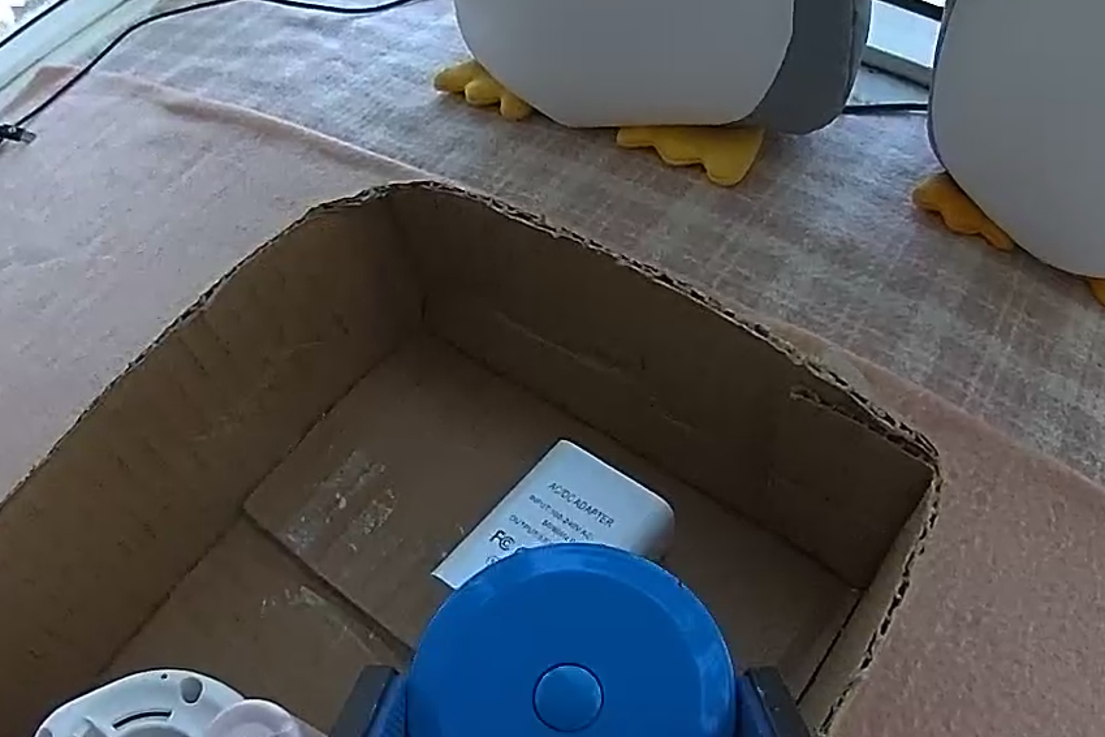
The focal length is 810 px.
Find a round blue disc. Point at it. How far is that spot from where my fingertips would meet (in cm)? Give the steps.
Where the fingertips would meet: pixel (573, 701), depth ~ 12.9 cm
Round blue disc: pixel (574, 688), depth ~ 11.1 cm
Ahead = object depth - fingertip depth = 11.1 - 12.9 = -1.8 cm
Right of the fingertips ~ 0.0 cm
Down from the fingertips ~ -0.7 cm
Total distance = sqrt(ahead**2 + right**2 + down**2) = sqrt((-1.8)**2 + 0.0**2 + (-0.7)**2) = 1.9 cm
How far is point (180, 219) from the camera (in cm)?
30.8
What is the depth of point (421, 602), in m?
0.199
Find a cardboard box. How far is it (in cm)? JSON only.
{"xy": [255, 505], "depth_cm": 21.8}
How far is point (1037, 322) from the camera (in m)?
0.240
